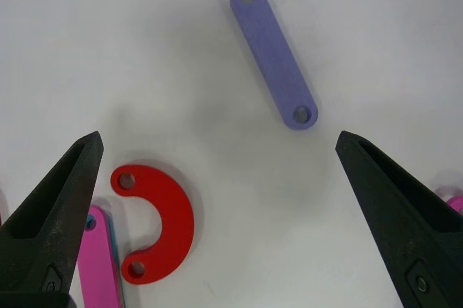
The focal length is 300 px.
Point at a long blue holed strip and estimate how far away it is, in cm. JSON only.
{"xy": [288, 87], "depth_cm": 16.4}
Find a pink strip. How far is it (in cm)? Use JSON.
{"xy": [99, 271], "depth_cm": 16.8}
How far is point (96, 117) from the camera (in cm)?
17.6
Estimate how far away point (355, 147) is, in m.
0.108
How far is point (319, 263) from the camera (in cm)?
17.0
